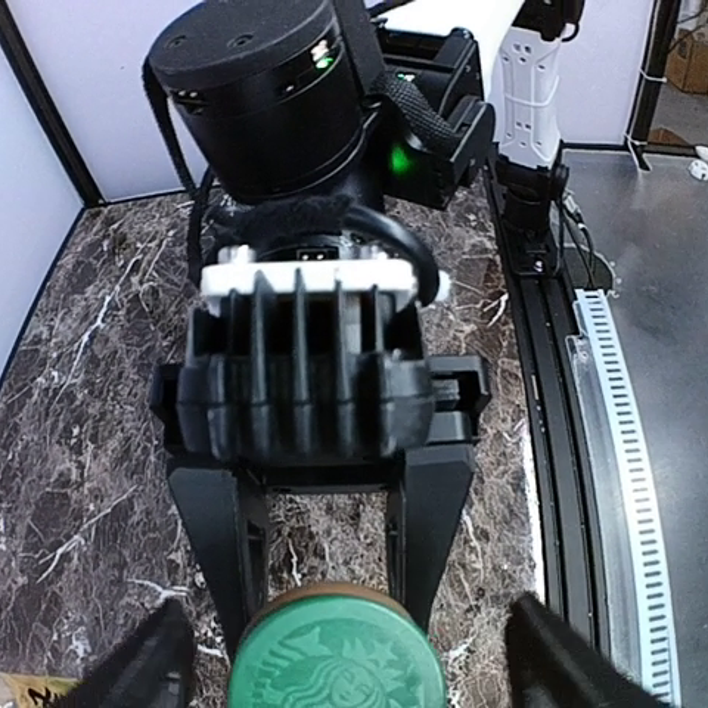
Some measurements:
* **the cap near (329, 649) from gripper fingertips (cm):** 0.7
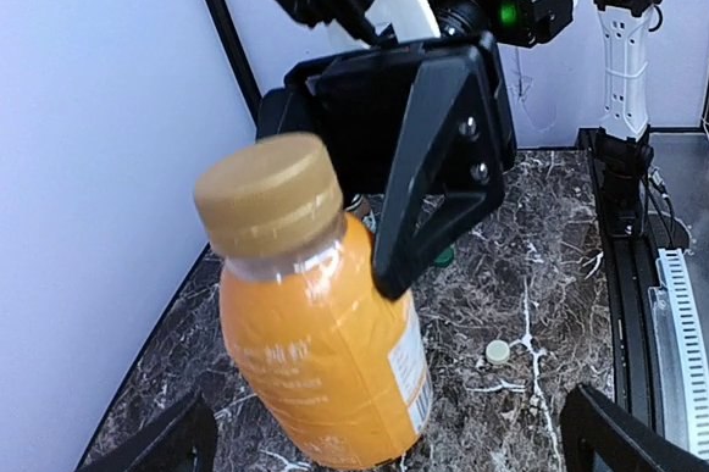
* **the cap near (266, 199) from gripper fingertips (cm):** 6.0
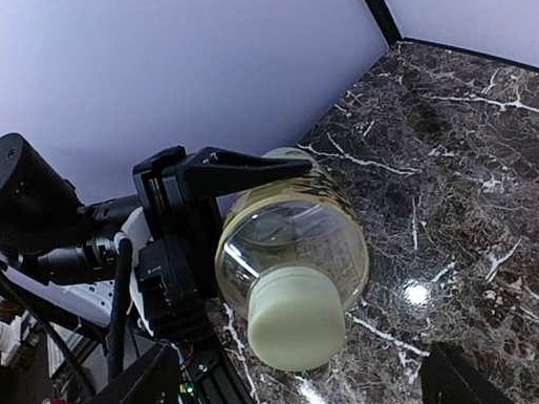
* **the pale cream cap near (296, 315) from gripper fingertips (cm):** 1.5
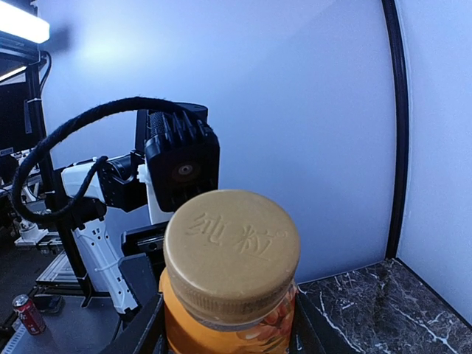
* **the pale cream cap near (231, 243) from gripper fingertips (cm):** 4.4
